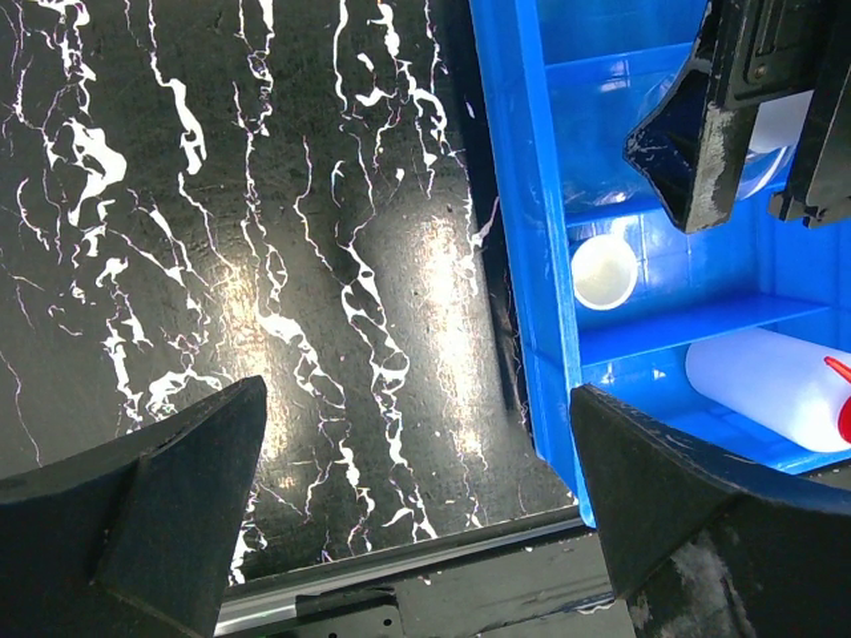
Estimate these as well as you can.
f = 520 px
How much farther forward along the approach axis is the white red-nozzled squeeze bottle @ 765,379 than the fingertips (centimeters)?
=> 9.2 centimeters.
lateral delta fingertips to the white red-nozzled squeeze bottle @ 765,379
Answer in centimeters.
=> 20.3 centimeters right.
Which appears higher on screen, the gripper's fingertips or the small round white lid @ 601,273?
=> The small round white lid @ 601,273.
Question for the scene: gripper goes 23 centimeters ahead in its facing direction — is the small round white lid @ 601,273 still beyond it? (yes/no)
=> No.
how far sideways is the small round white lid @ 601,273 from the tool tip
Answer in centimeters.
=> 10.6 centimeters right.
